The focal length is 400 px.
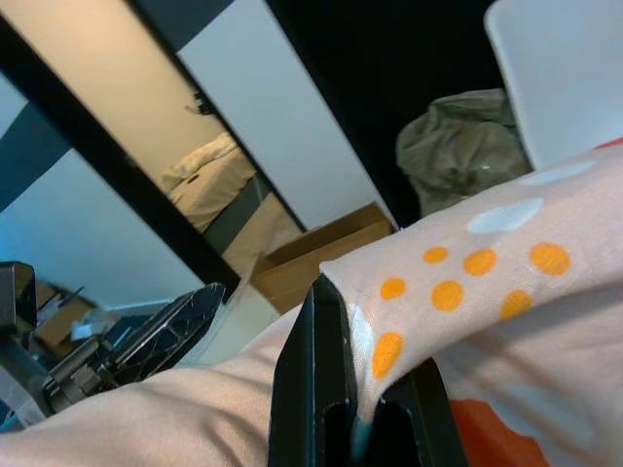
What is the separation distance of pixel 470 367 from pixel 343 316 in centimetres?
4.4

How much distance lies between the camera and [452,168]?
0.861 m

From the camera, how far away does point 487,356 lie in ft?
0.314

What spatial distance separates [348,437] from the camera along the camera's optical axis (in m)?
0.064

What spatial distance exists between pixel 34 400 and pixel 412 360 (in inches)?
8.07

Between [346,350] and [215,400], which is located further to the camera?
[215,400]

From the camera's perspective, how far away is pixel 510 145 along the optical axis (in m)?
0.808

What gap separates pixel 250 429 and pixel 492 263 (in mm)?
68

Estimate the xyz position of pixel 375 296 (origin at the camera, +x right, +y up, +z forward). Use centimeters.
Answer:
(1.2, -1.3, 7.5)

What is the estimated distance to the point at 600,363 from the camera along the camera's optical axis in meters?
0.086

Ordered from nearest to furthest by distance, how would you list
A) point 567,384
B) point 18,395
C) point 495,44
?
point 567,384, point 18,395, point 495,44

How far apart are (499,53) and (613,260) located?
0.837 m

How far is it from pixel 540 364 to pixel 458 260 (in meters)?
0.042

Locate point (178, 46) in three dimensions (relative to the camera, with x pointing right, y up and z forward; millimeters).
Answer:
(-376, 513, 1114)

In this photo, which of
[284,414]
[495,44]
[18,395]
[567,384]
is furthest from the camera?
[495,44]

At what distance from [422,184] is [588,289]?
0.877 meters

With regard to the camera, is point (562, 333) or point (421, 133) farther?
point (421, 133)

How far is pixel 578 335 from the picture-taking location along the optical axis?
8.6 cm

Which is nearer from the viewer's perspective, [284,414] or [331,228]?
[284,414]

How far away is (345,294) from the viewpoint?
7.9 cm

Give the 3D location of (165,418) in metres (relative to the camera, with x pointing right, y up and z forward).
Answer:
(-0.036, -0.047, 0.097)

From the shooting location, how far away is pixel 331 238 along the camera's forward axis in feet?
3.351

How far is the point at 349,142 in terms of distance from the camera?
108.3 cm
